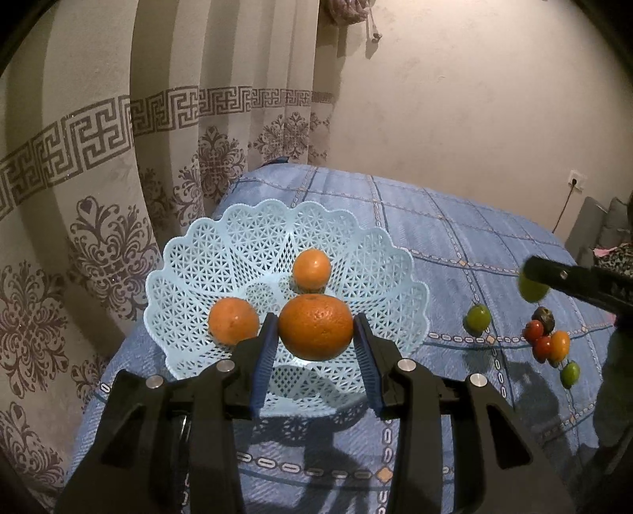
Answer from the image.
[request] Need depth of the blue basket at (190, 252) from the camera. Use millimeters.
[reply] Approximately 203 mm.
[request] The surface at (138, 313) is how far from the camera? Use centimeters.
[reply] Approximately 20.1 cm.
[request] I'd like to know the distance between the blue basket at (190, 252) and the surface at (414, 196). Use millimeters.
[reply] Approximately 428 mm.
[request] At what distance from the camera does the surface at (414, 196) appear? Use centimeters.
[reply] Approximately 46.0 cm.
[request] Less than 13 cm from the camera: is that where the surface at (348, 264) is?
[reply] No.
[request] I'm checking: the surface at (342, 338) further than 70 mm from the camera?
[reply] Yes.
